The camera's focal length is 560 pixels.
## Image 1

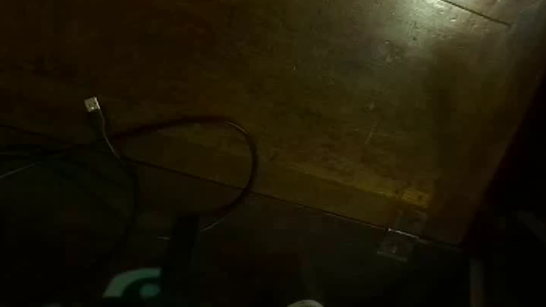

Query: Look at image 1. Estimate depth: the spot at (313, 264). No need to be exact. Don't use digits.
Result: Sixty-eight centimetres
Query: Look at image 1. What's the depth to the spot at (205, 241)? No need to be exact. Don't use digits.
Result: Sixty-five centimetres
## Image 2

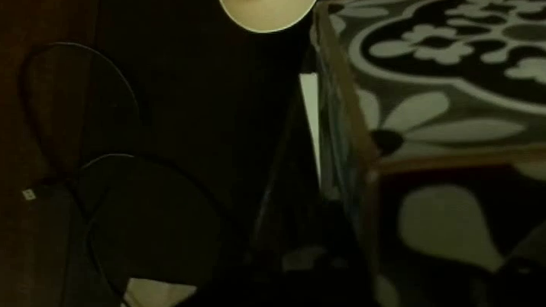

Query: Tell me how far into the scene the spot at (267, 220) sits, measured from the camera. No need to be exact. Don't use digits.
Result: Seventy centimetres
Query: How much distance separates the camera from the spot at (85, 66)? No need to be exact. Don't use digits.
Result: Sixty centimetres
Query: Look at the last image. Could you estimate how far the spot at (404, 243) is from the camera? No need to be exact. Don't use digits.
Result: Twelve centimetres
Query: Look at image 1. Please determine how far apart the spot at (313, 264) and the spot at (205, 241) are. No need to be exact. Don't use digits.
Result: Thirteen centimetres
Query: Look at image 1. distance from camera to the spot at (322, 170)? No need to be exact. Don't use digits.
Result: Sixty-four centimetres
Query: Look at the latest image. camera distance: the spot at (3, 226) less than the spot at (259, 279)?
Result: Nope
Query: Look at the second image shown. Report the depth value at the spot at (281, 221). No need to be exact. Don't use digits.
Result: Sixty-eight centimetres
